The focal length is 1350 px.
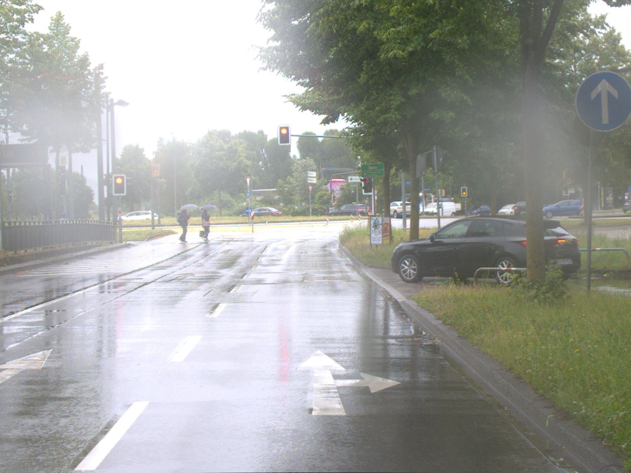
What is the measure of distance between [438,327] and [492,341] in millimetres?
3574

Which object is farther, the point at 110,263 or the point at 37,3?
the point at 110,263

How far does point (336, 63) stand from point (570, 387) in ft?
96.9

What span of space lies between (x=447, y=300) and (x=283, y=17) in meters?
16.7

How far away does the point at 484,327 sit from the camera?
51.6 feet

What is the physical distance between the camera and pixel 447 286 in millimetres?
22285

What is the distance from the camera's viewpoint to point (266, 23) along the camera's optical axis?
3589 cm

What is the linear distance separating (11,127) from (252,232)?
4125 centimetres

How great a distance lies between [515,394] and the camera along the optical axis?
37.4 feet

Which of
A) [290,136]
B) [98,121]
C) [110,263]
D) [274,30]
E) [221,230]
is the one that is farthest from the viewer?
[221,230]

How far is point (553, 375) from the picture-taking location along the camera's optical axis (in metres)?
11.0

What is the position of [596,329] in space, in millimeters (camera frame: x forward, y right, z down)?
(13790, 2861, 942)

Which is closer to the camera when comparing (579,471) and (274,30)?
(579,471)

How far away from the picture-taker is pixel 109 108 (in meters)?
47.3

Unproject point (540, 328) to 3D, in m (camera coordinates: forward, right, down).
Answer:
(14.86, 2.47, 1.00)

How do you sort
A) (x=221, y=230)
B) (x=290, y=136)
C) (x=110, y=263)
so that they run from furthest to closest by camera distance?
(x=221, y=230) > (x=290, y=136) > (x=110, y=263)

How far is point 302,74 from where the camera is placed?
38165 millimetres

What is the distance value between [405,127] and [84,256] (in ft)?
43.1

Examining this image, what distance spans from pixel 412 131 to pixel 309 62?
3512 mm

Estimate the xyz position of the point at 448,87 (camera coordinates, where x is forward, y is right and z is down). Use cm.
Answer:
(3603, 354, -395)

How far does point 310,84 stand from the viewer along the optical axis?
3995 cm

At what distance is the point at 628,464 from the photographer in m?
7.75

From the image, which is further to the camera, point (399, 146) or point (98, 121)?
point (98, 121)
